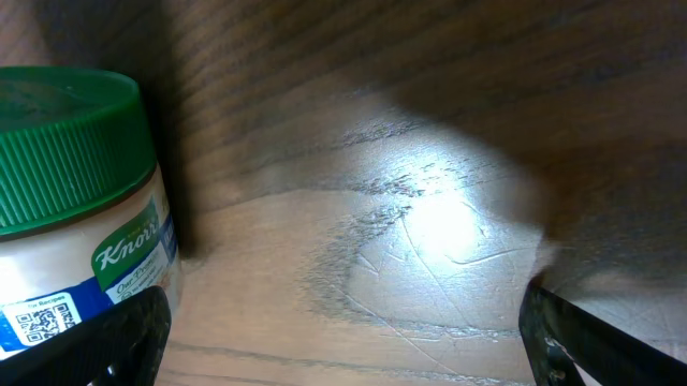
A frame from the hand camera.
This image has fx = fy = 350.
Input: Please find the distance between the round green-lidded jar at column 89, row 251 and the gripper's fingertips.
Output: 6.5 centimeters
